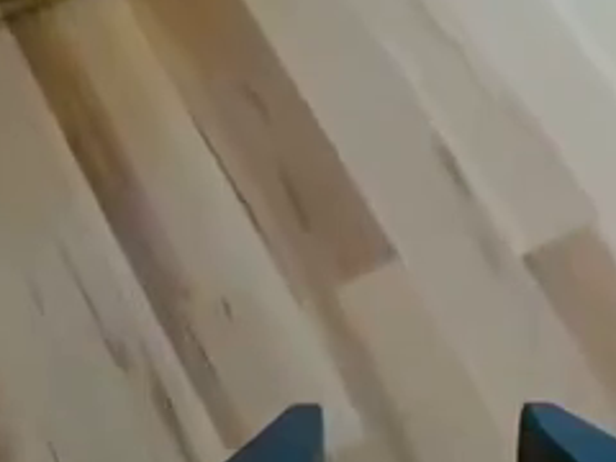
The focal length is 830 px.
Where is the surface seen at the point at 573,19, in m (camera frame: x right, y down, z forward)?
(0.121, -0.095, 0.379)

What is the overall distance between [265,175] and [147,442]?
10.5 centimetres

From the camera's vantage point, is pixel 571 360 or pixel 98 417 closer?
pixel 98 417

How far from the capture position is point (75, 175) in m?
0.291

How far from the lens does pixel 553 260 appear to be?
1.043 ft

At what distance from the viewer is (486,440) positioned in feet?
0.913

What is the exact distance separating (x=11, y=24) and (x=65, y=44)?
2.0 centimetres

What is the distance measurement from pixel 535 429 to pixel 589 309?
229 mm

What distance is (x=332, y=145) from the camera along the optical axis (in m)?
0.319

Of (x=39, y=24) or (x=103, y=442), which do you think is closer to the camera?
(x=103, y=442)

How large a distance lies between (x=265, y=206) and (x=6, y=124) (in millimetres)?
92

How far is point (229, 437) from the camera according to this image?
26.1 centimetres

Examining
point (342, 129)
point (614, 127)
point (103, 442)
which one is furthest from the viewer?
point (614, 127)

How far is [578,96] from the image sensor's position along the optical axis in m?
0.359

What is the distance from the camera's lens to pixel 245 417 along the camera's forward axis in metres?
0.265

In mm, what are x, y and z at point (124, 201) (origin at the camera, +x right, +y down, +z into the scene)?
(-62, -10, 290)

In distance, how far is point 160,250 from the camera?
0.935ft

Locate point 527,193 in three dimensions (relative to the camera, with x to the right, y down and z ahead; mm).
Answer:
(88, -14, 330)

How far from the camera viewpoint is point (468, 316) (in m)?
0.299

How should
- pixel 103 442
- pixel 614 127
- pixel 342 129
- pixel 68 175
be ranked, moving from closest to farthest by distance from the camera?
1. pixel 103 442
2. pixel 68 175
3. pixel 342 129
4. pixel 614 127

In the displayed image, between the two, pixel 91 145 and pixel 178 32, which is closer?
pixel 91 145

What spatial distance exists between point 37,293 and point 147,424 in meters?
0.055

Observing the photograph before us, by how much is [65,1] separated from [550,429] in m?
0.279
